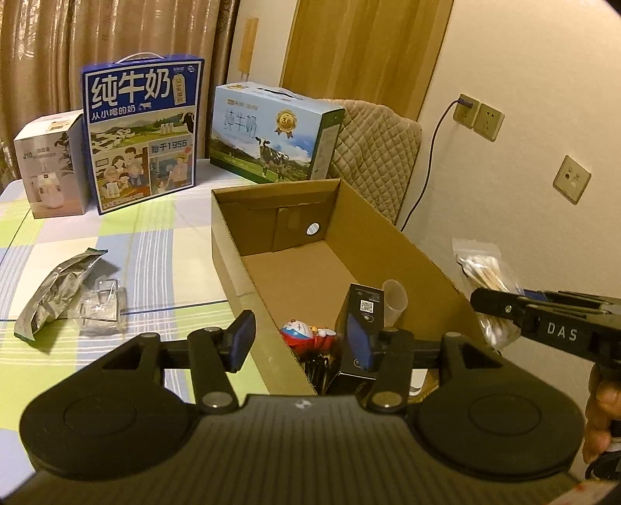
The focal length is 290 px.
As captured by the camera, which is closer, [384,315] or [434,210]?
[384,315]

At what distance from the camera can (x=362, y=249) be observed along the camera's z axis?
1.481ft

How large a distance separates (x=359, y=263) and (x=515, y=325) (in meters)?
0.317

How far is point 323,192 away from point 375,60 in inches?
21.02

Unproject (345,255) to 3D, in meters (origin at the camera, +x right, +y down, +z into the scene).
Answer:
(0.073, 0.014, 0.495)

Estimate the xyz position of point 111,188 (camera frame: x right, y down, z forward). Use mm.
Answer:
(-364, -110, 456)

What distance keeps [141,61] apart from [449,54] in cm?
87.3

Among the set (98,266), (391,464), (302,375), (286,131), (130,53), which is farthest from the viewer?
(130,53)

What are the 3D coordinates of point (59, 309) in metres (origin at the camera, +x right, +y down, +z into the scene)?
(-0.339, 0.087, 0.290)

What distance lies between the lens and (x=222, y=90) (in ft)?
1.875

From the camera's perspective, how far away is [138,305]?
1.161 ft

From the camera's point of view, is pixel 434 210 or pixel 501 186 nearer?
pixel 501 186

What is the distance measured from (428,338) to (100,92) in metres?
0.621

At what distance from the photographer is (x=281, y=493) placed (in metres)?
0.035

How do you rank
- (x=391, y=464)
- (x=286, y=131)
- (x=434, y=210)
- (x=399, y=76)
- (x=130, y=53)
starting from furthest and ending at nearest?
(x=130, y=53) → (x=434, y=210) → (x=399, y=76) → (x=286, y=131) → (x=391, y=464)

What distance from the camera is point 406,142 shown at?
0.863 metres

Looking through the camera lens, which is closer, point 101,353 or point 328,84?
point 101,353

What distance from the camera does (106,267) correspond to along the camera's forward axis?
0.385 metres

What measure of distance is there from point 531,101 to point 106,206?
1.020m

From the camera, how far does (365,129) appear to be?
0.781m

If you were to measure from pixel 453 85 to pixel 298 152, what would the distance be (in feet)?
1.958

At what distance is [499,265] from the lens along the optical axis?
207 millimetres

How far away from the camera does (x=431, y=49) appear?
709 millimetres
